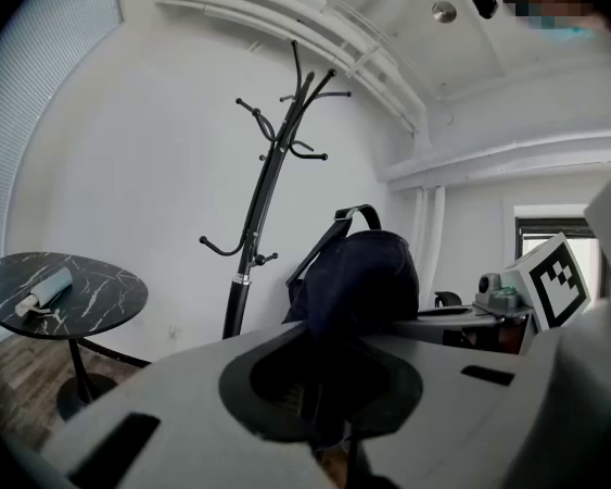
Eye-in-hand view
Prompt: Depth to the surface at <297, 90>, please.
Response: 42.1 cm

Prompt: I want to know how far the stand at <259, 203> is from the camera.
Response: 41.4 cm

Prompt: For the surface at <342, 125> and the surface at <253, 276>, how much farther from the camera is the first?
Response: 23.1 cm

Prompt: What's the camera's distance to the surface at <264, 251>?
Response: 107.7 cm

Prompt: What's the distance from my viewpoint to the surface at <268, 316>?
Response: 110.9 cm

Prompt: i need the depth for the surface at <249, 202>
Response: 101.5 cm

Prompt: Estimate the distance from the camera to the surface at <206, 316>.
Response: 93.5 cm

